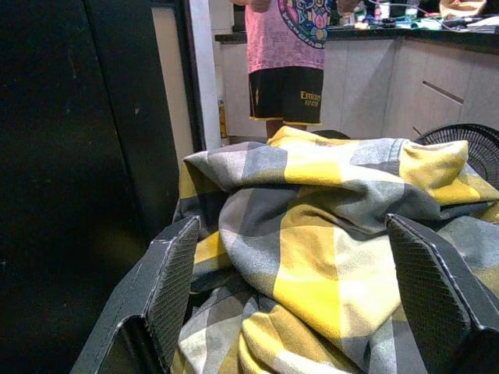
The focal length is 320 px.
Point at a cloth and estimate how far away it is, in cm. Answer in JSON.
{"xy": [286, 35], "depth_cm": 115.1}
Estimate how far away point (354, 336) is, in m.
0.143
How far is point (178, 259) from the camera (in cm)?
9.1
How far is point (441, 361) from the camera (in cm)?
7.4
